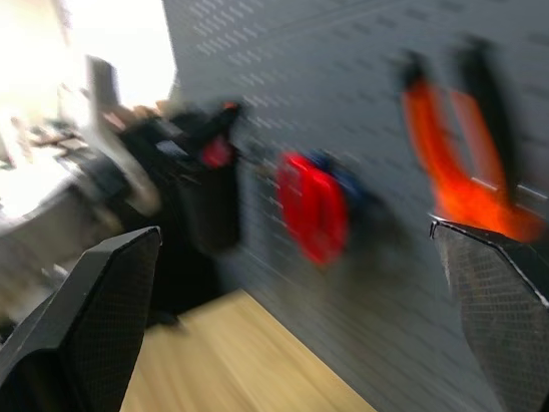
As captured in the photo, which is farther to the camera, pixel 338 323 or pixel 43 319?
pixel 338 323

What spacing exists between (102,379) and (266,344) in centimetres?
51.8

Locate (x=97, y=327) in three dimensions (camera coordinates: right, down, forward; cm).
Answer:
(-3.1, 2.1, 6.9)

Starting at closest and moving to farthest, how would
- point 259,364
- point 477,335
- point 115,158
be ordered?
1. point 477,335
2. point 115,158
3. point 259,364

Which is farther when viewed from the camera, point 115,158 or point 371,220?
point 371,220

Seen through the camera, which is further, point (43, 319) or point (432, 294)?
point (432, 294)

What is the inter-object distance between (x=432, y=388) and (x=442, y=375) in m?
0.024

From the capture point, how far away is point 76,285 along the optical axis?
0.233 ft

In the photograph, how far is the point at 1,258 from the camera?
0.255 meters

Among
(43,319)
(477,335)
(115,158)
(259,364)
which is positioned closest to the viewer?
(43,319)

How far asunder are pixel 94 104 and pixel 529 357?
270 millimetres

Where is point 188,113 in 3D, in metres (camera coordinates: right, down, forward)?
(-0.070, -0.075, 0.322)

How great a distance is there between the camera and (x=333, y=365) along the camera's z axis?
485 mm

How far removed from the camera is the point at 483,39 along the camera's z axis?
0.683ft

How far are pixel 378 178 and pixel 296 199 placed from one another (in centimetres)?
7.1

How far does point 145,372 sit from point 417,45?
0.514 m

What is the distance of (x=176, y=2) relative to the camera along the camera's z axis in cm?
57.5

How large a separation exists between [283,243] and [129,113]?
0.881 ft

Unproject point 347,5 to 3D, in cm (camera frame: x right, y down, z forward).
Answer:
(5.2, -14.5, 28.6)

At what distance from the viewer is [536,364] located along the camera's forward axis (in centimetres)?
6.8

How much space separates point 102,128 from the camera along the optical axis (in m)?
0.265

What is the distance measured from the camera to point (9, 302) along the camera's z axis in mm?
260

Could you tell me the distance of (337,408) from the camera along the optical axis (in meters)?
0.433
